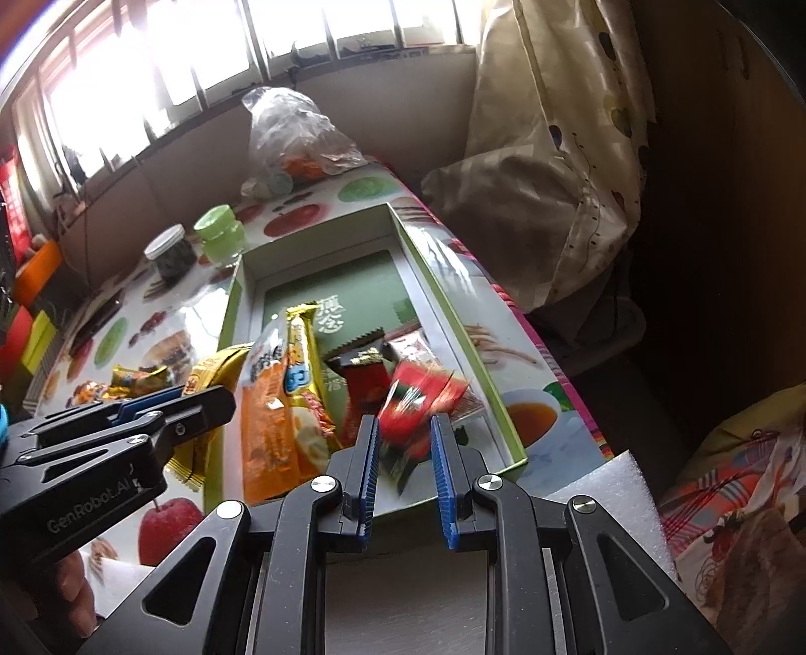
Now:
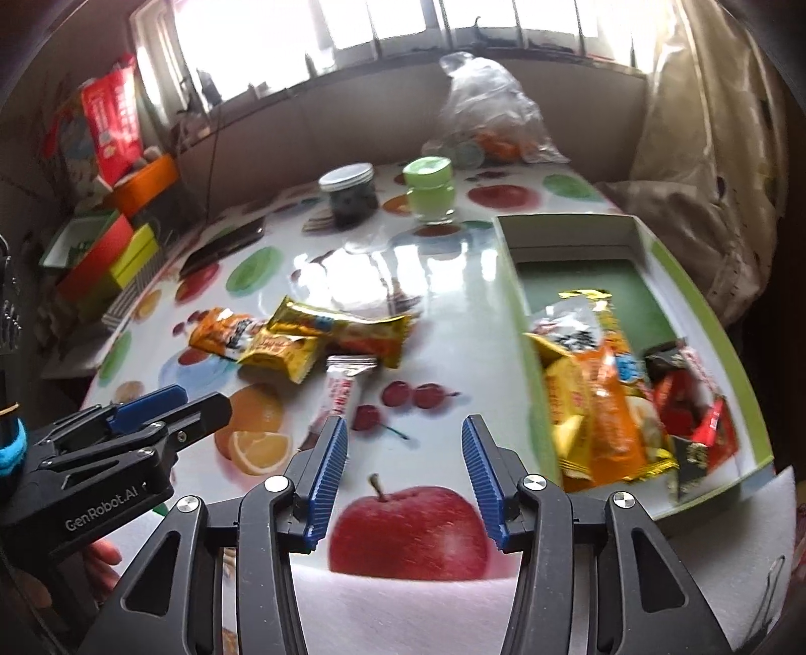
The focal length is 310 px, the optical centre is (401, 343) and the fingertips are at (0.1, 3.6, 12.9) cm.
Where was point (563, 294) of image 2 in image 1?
[278, 314]
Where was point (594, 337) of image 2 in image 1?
[281, 351]
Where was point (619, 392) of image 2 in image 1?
[287, 404]
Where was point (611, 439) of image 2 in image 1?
[277, 450]
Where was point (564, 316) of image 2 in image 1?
[271, 334]
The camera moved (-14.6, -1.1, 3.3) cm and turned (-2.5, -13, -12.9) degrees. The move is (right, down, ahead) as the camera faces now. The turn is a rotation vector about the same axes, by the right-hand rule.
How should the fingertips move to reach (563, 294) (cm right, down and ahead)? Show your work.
Same point in image 1: (278, 314)
Lens distortion: too large to triangulate
Estimated depth ≈ 19.7 cm
Right of the camera ≈ 11.5 cm
Down from the camera ≈ -3.5 cm
From the fingertips = (right, down, depth) - fingertips = (11.5, -3.5, 19.7) - (0.1, 3.6, 12.9) = (11.4, -7.1, 6.8) cm
Between the fingers? no
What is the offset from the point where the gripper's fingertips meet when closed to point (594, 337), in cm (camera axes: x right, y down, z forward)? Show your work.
Same point in image 1: (281, 351)
Lens distortion: too large to triangulate
Estimated depth ≈ 16.1 cm
Right of the camera ≈ 11.6 cm
Down from the camera ≈ -0.4 cm
From the fingertips = (right, down, depth) - fingertips = (11.6, -0.4, 16.1) - (0.1, 3.6, 12.9) = (11.5, -4.0, 3.2) cm
Between the fingers? no
